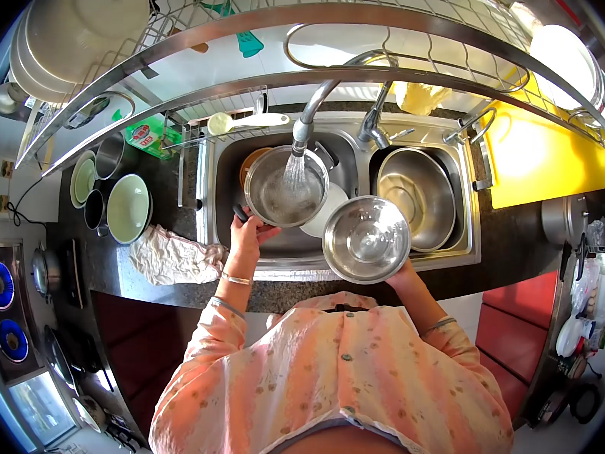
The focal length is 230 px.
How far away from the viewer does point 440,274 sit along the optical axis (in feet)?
1.829

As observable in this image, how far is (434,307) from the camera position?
1.268 feet

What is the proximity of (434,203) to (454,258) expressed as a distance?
0.196m

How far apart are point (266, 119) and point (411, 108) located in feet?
1.201

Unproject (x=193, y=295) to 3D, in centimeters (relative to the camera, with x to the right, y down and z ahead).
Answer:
(-32.5, 20.1, 61.1)

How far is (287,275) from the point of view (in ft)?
1.934

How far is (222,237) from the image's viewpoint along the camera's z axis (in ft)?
2.038

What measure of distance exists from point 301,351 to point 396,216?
1.107 feet

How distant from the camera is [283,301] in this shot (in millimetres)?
586

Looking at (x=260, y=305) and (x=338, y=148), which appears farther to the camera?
(x=338, y=148)

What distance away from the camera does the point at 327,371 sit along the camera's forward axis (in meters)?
0.228

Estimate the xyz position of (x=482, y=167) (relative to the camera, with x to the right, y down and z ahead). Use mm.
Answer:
(561, -187, 545)

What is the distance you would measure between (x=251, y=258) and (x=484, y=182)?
0.688m

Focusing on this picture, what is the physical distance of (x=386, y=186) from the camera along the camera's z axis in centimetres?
68.8

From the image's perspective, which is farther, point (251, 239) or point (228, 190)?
point (228, 190)

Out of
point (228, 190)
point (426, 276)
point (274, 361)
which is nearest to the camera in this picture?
point (274, 361)

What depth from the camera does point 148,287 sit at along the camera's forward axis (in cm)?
62.0

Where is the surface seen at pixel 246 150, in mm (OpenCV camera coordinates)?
(-183, -250, 708)

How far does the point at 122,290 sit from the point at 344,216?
83.9cm

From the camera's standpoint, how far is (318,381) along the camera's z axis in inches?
8.31

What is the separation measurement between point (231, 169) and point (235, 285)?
0.414m

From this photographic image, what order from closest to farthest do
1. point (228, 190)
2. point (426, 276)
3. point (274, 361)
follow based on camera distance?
1. point (274, 361)
2. point (426, 276)
3. point (228, 190)

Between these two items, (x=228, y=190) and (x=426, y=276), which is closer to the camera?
(x=426, y=276)
